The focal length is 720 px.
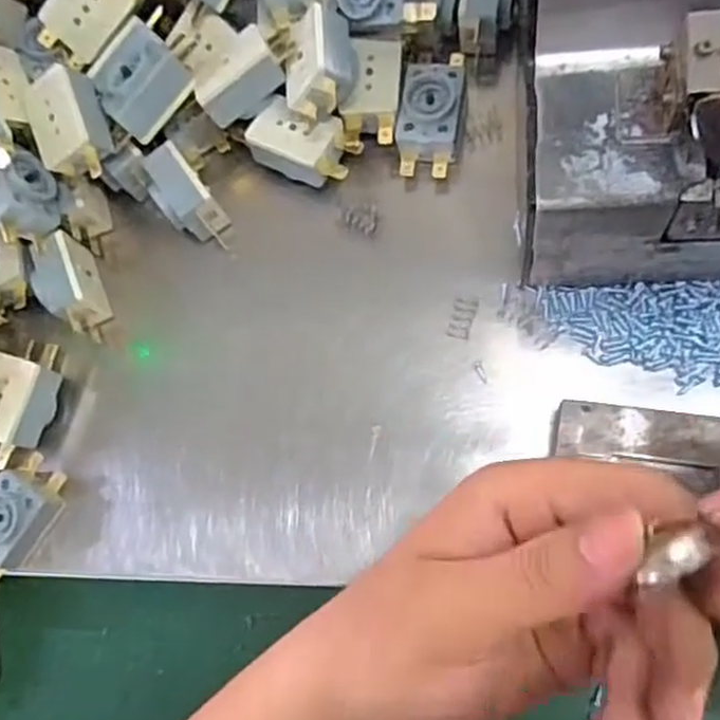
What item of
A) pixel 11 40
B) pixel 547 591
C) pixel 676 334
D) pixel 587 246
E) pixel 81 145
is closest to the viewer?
pixel 547 591

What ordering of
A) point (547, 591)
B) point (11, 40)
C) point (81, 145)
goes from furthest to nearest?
point (11, 40) → point (81, 145) → point (547, 591)

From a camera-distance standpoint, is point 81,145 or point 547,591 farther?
point 81,145

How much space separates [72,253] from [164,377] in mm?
69

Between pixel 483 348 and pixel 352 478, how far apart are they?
7.9 cm

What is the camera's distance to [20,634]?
346 millimetres

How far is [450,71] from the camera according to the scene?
327mm

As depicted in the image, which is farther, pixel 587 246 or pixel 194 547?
pixel 194 547

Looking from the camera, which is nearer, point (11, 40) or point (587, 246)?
point (587, 246)

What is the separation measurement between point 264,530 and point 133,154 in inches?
7.10

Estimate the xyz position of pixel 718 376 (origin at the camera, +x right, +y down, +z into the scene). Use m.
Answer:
(0.145, 0.008, 0.286)

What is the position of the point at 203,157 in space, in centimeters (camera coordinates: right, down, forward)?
(-7.4, -9.5, 35.8)

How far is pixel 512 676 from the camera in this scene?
22.0cm

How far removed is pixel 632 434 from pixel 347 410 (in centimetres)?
11.8

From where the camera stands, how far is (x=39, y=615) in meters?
0.345

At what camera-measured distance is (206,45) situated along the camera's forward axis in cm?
34.8

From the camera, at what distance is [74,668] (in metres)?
0.340

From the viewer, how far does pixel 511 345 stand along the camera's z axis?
306 millimetres

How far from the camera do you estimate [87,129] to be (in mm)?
321

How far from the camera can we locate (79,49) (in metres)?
0.339

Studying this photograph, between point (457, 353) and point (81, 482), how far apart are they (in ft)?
0.590

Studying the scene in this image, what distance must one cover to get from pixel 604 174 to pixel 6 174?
24.0cm

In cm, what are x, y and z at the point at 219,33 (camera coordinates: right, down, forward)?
(-6.5, -14.9, 35.1)
